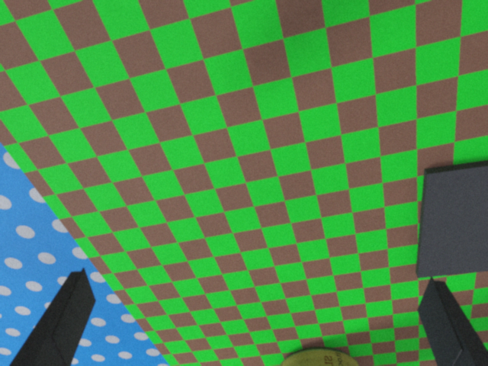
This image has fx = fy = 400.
Figure out the distance from the fingertips to the spot at pixel x=252, y=195. Report lengths in cm.
6.1
Is the spot at pixel x=249, y=252 less than 10 cm from where the fingers end? Write 1 for yes and 0 for no.
1
The spot at pixel x=435, y=118 — left of the gripper or not? Write 1 for yes and 0 for no.
0
Distance of the spot at pixel x=435, y=118 from the lens in cm?
15.4
